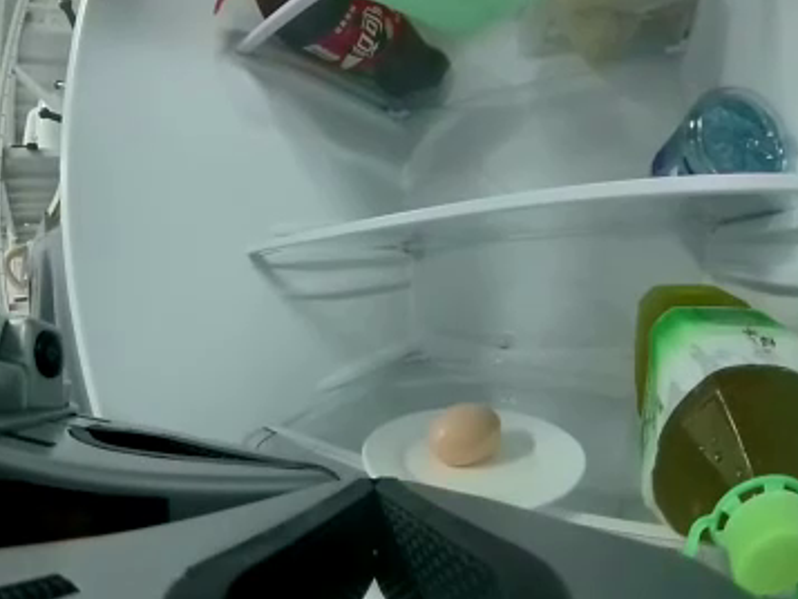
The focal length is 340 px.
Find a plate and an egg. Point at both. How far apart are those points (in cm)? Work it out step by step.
Plate: pixel (537, 468), depth ≈ 20.6 cm
Egg: pixel (468, 432), depth ≈ 21.0 cm
Offset across the image ≈ 5.6 cm
Depth offset = 21.0 - 20.6 = 0.4 cm
Straight-line distance = √(offset across the image² + depth offset²) = √(5.6² + 0.4²) = 5.6 cm
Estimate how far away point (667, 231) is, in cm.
30.6
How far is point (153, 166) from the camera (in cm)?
21.5
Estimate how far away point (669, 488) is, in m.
0.112
